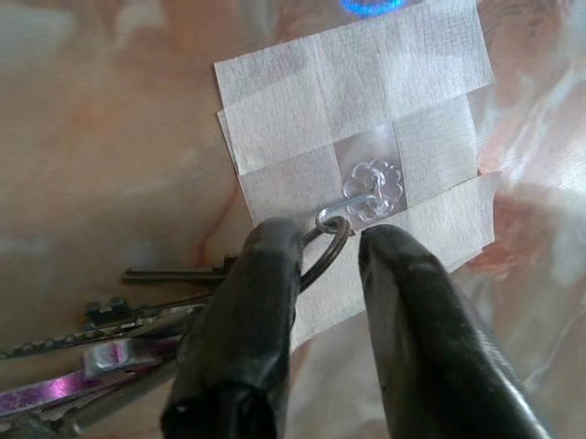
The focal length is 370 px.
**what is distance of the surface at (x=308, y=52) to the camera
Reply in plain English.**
Roughly 113 millimeters.

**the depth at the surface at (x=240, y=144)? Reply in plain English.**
111 millimeters from the camera.

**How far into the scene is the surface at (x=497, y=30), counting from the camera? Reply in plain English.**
I'd say 131 millimeters.

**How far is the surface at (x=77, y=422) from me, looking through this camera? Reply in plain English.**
That's 100 millimeters.

